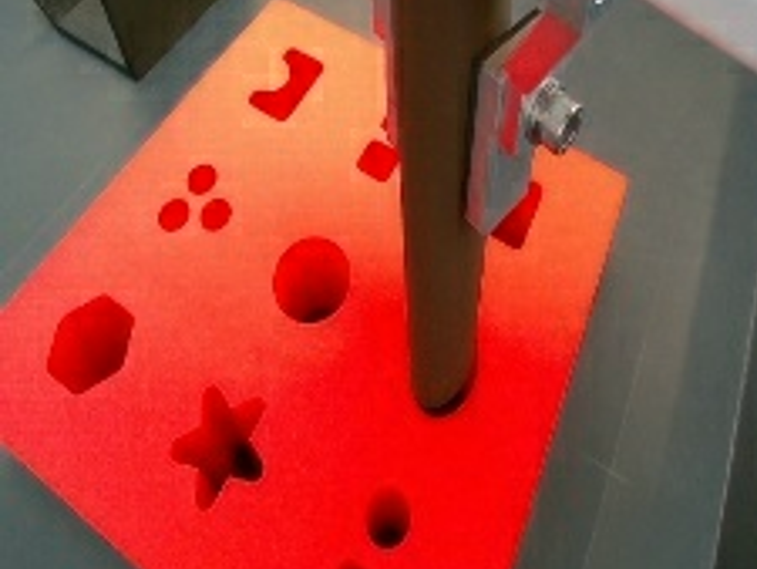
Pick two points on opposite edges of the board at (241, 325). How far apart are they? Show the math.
Actual span ≈ 22.6 cm
Edges: (70, 237), (536, 477)
Span in the image = √((536 − 70)² + (477 − 237)²) = 524 px
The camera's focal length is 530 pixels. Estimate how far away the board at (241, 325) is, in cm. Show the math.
Distance from the camera = focal length × actual span ÷ span in the image = 530 × 22.6 ÷ 524 = 22.9 cm
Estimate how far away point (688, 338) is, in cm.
29.3
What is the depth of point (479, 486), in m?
0.204
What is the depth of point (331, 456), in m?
0.208
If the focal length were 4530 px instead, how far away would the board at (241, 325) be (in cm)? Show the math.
Distance from the camera = focal length × actual span ÷ span in the image = 4530 × 22.6 ÷ 524 = 195.4 cm
